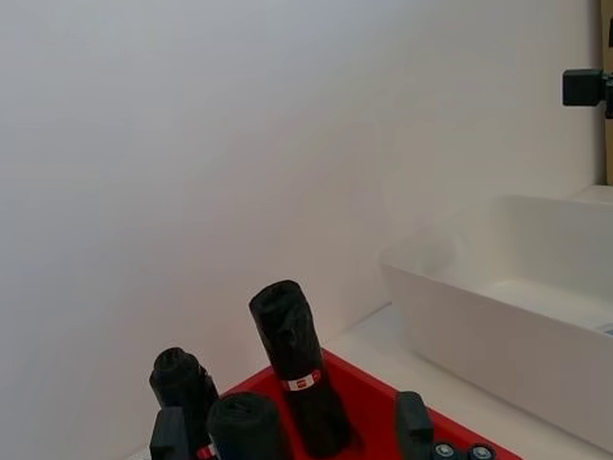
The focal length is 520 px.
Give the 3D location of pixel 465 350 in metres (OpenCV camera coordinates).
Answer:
(0.145, 0.111, 0.478)

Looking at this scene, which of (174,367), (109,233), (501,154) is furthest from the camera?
(501,154)

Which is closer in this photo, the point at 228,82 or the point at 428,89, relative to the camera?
the point at 228,82

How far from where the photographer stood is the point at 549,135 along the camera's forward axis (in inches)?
31.49

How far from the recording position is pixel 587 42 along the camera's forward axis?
2.671ft

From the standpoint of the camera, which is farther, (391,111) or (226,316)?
(391,111)

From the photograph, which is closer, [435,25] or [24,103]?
[24,103]

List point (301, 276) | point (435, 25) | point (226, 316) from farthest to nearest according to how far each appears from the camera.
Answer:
point (435, 25) → point (301, 276) → point (226, 316)

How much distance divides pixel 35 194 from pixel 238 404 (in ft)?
0.922

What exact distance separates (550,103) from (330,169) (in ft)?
1.318

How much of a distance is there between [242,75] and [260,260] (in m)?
0.196

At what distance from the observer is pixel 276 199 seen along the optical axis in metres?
0.565

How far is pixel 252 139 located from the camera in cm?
54.0

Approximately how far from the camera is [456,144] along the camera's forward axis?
2.298 ft

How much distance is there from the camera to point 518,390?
0.440 m

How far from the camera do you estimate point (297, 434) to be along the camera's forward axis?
478 mm

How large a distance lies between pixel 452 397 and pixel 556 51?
0.555 meters

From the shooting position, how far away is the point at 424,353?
0.547 m

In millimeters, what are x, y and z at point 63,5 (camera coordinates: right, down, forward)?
(-207, -191, 429)

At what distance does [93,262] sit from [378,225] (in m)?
0.342

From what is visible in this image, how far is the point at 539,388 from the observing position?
417 mm

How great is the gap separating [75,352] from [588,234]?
1.710 ft

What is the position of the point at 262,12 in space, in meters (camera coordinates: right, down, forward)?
(-0.046, -0.221, 0.527)
